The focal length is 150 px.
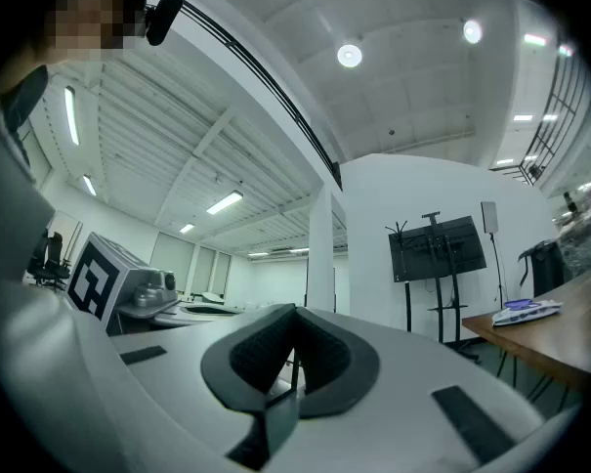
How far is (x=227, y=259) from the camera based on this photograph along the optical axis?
20.078 ft

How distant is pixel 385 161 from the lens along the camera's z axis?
2397 millimetres

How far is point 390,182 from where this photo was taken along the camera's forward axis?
2.233 meters

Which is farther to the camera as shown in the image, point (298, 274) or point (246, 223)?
point (298, 274)

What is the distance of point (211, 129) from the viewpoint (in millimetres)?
1268

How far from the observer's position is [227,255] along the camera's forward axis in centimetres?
617.1

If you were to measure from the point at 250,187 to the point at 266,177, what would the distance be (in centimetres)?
36.5

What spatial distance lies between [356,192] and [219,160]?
93.51 inches

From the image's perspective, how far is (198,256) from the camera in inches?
205.65

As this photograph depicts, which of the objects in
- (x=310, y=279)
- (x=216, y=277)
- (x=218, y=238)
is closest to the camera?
(x=310, y=279)

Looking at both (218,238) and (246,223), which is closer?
(246,223)

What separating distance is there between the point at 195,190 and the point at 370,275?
11.069 ft

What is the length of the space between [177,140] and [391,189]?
130.46 inches

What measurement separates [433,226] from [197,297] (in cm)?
695.3

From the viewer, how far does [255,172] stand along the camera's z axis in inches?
82.62

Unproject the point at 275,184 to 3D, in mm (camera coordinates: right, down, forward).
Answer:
(-325, -864, 2344)

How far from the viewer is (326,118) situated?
2988mm

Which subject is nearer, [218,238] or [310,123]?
[310,123]

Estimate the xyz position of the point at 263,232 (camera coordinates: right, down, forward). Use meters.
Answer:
(-0.949, -0.128, 4.274)

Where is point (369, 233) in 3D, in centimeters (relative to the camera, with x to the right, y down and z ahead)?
(119.8, -5.2, 222.3)

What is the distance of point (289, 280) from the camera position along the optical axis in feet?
18.331

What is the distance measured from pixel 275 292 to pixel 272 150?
17.214ft

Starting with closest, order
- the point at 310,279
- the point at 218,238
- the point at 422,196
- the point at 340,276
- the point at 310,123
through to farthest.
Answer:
the point at 310,279 < the point at 422,196 < the point at 310,123 < the point at 340,276 < the point at 218,238
